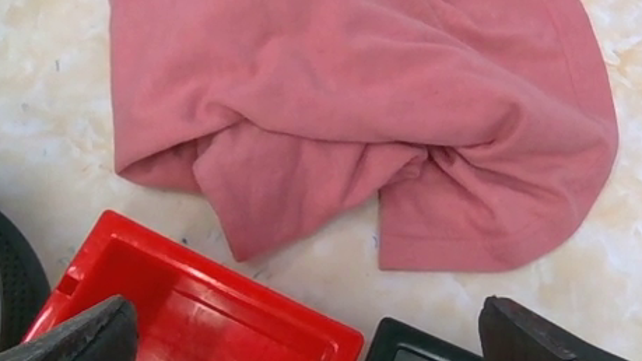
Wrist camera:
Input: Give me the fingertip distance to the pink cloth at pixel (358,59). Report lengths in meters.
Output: 0.190
